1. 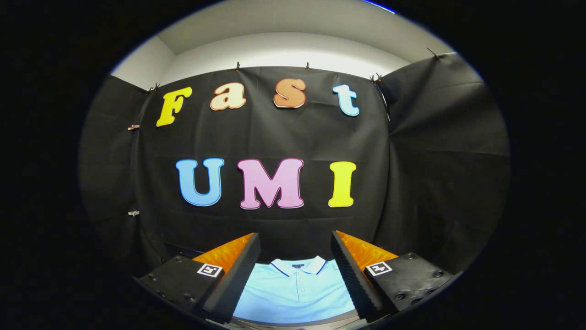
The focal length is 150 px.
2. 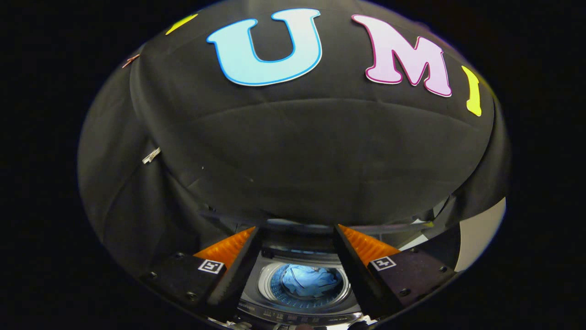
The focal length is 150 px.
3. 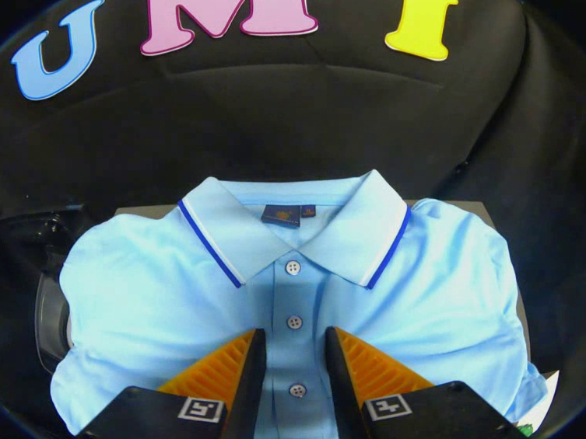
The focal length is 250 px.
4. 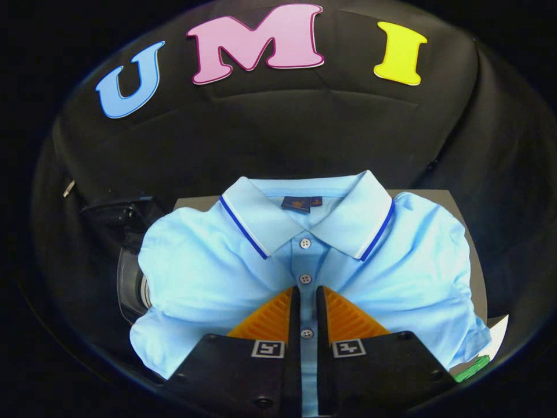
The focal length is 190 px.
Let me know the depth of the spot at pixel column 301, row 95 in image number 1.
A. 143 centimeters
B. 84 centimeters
B
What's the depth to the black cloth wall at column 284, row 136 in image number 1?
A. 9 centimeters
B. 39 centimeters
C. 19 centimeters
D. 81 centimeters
D
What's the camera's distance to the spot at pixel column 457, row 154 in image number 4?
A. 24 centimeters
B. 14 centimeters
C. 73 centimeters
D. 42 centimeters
D
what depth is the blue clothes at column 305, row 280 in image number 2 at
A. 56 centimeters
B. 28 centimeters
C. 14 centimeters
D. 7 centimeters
A
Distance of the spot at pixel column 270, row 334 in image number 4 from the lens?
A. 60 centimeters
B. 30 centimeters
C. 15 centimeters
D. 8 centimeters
D
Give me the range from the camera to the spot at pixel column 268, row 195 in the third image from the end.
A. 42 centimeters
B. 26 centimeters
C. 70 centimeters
C
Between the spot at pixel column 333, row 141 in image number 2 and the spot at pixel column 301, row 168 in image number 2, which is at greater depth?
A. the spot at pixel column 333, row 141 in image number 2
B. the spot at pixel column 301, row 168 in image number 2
B
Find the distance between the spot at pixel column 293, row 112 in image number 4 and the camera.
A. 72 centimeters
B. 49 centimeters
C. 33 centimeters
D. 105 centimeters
B
